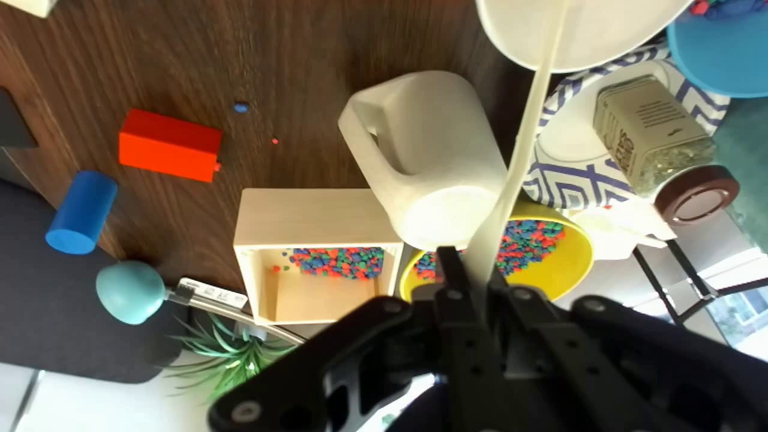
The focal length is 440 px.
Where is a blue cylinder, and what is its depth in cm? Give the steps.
Pixel: (82, 212)
Edges: (64, 252), (103, 174)
Apparent size = √((103 - 64)² + (252 - 174)²) = 87 px
Real size ≈ 6.8 cm
Depth = focal length × real size / apparent size = 440 × 6.8 / 87 = 34.4 cm
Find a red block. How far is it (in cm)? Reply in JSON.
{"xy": [171, 146], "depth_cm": 30.5}
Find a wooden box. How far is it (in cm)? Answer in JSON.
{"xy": [299, 219], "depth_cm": 36.7}
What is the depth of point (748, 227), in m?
0.328
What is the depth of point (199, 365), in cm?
141.0
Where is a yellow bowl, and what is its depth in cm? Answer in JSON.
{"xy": [569, 258], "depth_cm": 44.4}
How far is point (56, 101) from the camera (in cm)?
30.1
